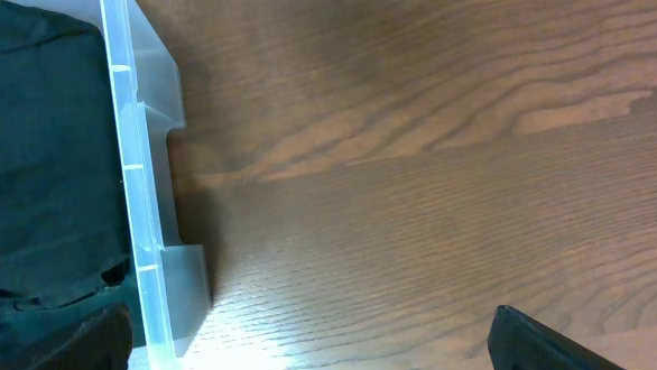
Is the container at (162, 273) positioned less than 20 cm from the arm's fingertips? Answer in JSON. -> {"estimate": true}
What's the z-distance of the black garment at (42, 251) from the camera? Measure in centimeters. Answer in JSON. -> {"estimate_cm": 23.5}
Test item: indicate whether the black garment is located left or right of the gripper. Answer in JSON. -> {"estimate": "left"}
